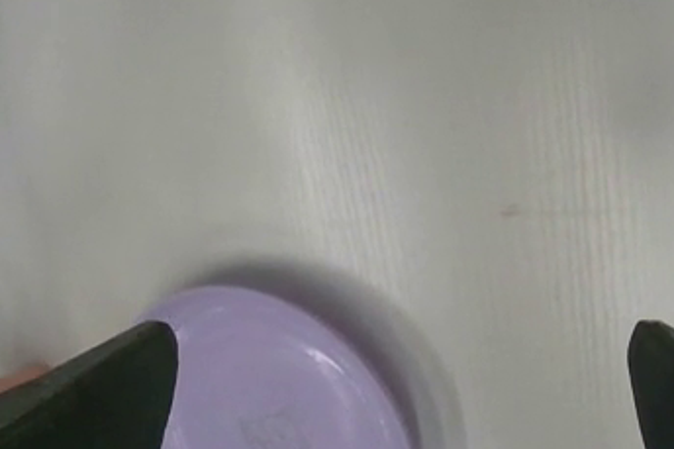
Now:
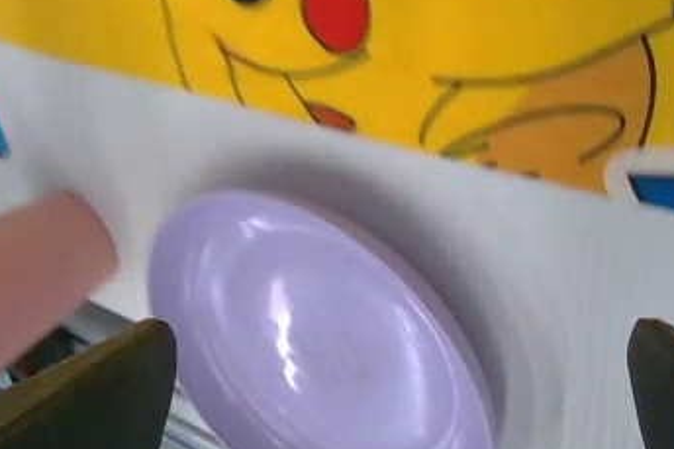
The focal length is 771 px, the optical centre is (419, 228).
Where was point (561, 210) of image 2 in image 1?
[423, 243]
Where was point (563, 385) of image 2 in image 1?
[459, 393]
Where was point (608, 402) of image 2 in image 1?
[494, 395]
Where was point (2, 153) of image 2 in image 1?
out of view
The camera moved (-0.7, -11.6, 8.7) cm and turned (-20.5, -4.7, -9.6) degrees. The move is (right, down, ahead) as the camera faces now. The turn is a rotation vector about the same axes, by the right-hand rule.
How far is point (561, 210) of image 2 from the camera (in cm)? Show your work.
Same point in image 1: (423, 243)
Lens distortion: small
Without the rotation = (423, 243) rotated by (20.5, 4.7, 9.6) degrees = (511, -36)
Shift in y = -36 - 210 = -246 px
Pixels from centre = -36 - 228 = -264 px
Depth = (focal length × move down - pixels from centre × move ahead) / shift = (771 × (-11.6) - (-264) × 8.7) / (-246) = (-8943.6 - (-2296.8)) / (-246) = -6646.8 / (-246) = 27.0 cm
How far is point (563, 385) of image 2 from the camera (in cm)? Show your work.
Same point in image 1: (459, 393)
Lens distortion: small
Without the rotation = (459, 393) rotated by (20.5, 4.7, 9.6) degrees = (517, 125)
Shift in y = 125 - 385 = -260 px
Pixels from centre = 125 - 228 = -103 px
Depth = (focal length × move down - pixels from centre × move ahead) / shift = (771 × (-11.6) - (-103) × 8.7) / (-260) = (-8943.6 - (-896.1)) / (-260) = -8047.5 / (-260) = 31.0 cm
